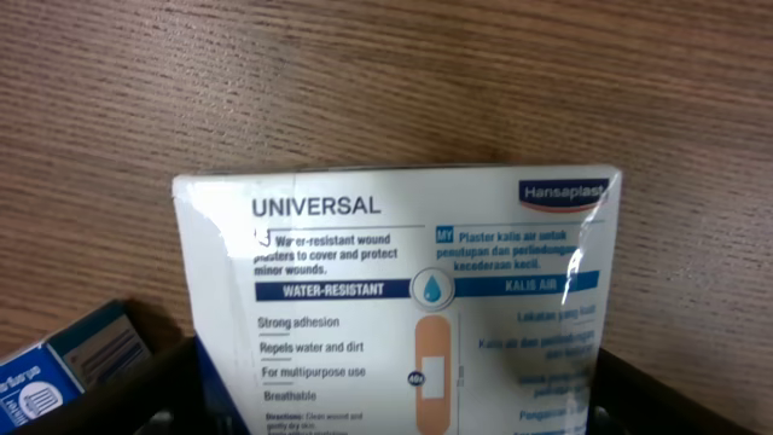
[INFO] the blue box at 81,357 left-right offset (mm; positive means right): -70
